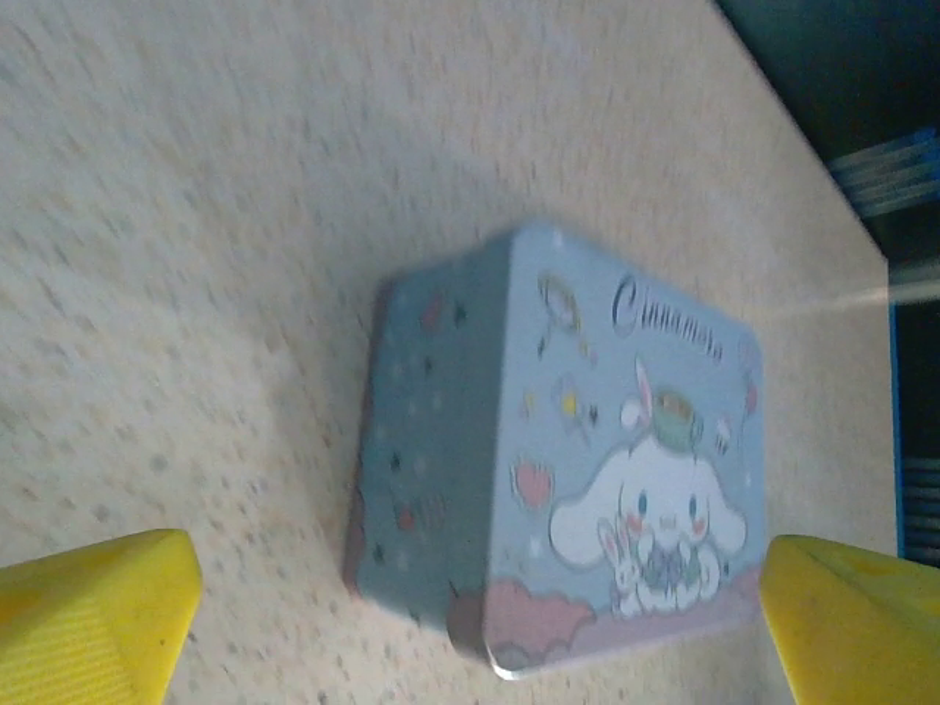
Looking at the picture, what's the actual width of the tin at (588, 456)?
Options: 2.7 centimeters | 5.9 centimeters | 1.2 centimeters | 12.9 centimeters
12.9 centimeters
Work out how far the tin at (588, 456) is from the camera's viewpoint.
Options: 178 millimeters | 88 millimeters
178 millimeters
